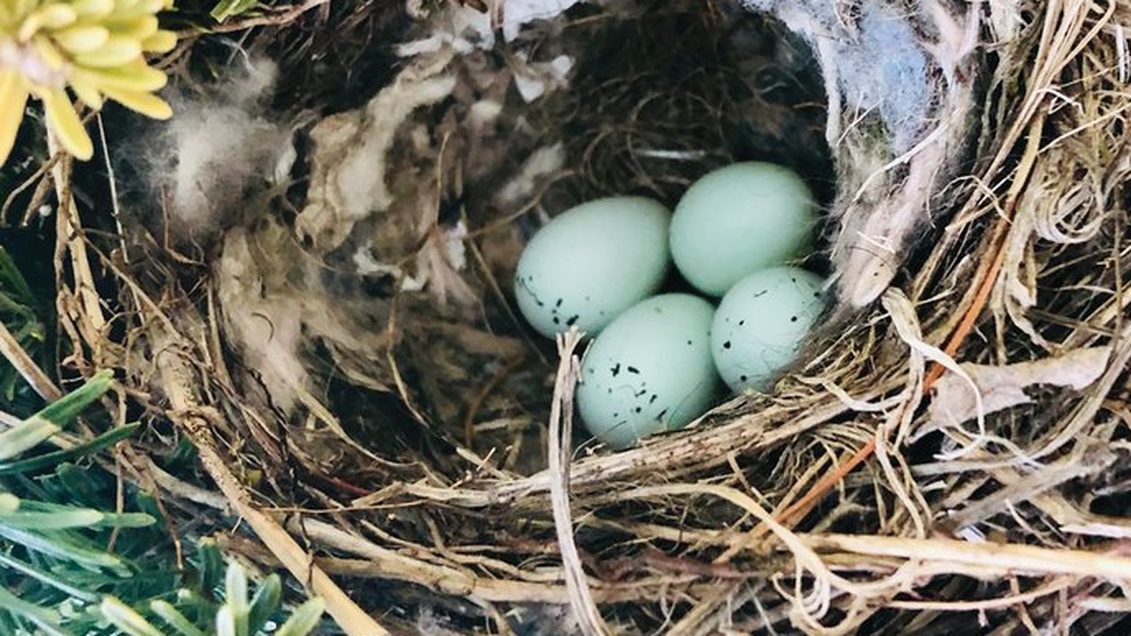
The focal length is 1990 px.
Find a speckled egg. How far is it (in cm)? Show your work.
Location: (592, 265)
Opposite edges: (521, 313), (668, 214)
Span in pixels = √((668 - 521)² + (313 - 214)²) = 177 px
Physical span ≈ 1.8 cm
Distance from the camera = focal length × physical span / span in pixels = 1990 × 1.8 / 177 = 20.2 cm
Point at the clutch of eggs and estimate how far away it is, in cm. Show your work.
Location: (676, 327)
Opposite edges: (544, 334), (817, 222)
Span in pixels = √((817 - 544)² + (334 - 222)²) = 295 px
Physical span ≈ 3.0 cm
Distance from the camera = focal length × physical span / span in pixels = 1990 × 3.0 / 295 = 20.2 cm
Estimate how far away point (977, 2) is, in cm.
18.0
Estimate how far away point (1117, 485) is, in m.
0.166
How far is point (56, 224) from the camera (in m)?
0.178
